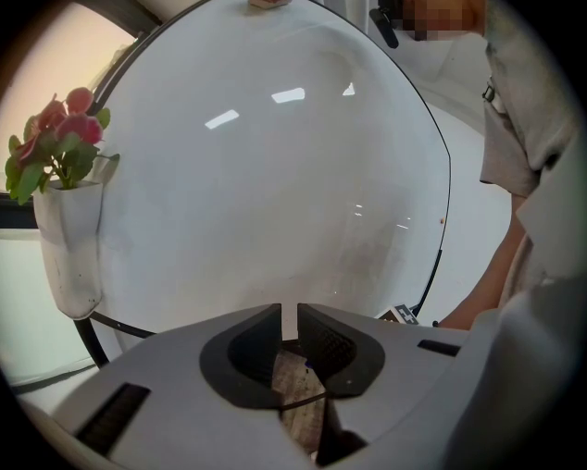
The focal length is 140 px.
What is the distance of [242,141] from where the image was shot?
14.4cm

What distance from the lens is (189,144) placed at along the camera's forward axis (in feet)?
0.400

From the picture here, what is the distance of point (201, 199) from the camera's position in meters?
0.141

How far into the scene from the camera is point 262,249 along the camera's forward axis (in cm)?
18.1

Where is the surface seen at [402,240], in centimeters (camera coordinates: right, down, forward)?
(29.7, 1.4, 32.7)

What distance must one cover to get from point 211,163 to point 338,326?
19.1 centimetres

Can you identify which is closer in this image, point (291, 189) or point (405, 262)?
point (291, 189)

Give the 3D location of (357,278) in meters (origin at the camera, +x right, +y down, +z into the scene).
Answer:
(0.135, 0.090, 0.271)

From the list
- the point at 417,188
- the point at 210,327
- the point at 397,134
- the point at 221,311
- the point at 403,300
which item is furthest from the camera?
the point at 403,300

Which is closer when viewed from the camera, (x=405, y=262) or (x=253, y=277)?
(x=253, y=277)

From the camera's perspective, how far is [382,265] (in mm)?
306

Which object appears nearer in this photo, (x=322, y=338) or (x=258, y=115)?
(x=322, y=338)

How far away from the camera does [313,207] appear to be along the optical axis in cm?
19.8

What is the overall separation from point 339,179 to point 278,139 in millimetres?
110

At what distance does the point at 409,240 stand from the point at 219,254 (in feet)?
1.565

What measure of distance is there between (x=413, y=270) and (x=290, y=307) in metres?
0.485

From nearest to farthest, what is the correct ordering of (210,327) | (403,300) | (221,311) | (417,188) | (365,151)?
(210,327), (221,311), (365,151), (417,188), (403,300)

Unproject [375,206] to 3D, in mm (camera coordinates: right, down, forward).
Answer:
(163, -56, 253)

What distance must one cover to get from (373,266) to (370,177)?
0.633 ft

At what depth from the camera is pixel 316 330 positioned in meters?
0.079

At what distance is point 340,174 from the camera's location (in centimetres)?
20.6

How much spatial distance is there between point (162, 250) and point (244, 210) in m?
0.114

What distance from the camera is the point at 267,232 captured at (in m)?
0.179
